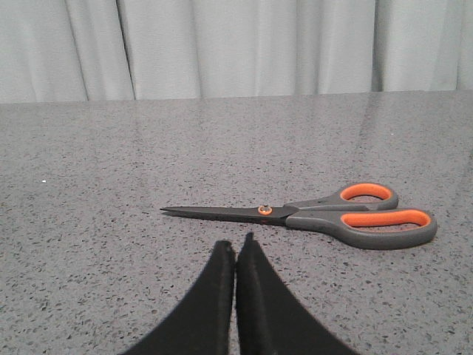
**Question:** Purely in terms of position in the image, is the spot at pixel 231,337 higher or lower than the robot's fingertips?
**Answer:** lower

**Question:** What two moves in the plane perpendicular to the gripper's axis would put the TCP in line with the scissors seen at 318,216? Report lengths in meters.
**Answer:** 0.061 m right / 0.057 m down

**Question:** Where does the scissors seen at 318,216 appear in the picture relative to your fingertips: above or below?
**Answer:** above

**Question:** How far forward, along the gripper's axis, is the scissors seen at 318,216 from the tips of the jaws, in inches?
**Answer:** 5.3 in

